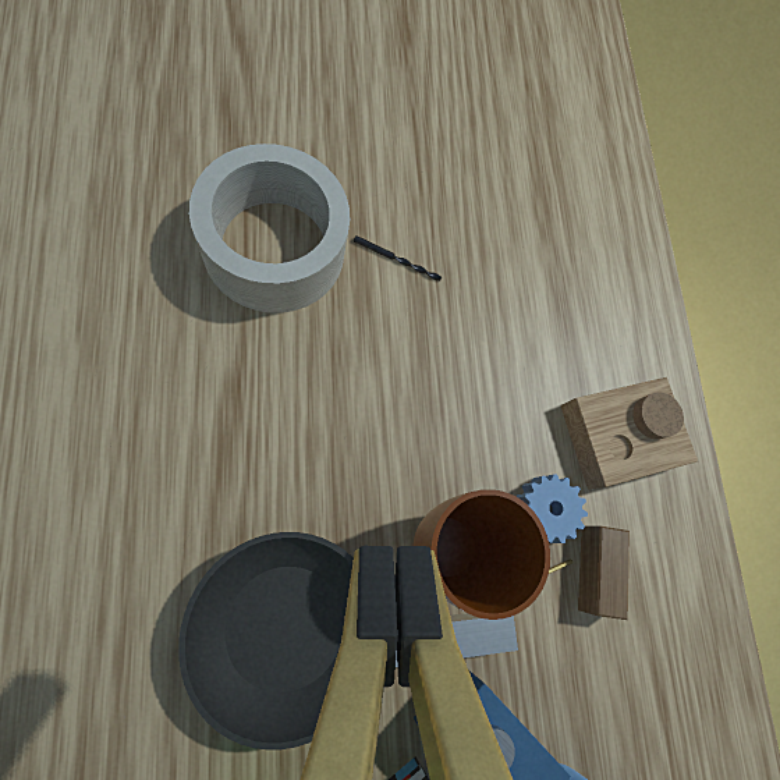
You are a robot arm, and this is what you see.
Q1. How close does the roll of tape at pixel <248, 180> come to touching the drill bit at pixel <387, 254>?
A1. 0.3 inches

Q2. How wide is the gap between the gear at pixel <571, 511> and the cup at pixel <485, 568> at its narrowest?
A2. 1.2 inches

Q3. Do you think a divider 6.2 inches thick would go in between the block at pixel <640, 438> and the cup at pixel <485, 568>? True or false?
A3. false

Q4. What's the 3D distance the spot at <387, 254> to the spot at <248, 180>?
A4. 4.4 inches

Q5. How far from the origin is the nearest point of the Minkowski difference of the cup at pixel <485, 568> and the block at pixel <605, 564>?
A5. 2.8 inches

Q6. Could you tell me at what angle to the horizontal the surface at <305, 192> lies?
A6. 90°

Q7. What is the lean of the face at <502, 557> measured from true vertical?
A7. 7°

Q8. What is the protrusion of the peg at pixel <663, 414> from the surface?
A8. 0.4 inches

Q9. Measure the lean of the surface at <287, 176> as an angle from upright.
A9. 0°

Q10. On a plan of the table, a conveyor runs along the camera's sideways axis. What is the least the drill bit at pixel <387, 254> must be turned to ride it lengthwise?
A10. 23°

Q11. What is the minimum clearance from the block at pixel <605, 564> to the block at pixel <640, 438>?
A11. 1.0 inches

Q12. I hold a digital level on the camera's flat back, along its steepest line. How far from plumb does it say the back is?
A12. 73°

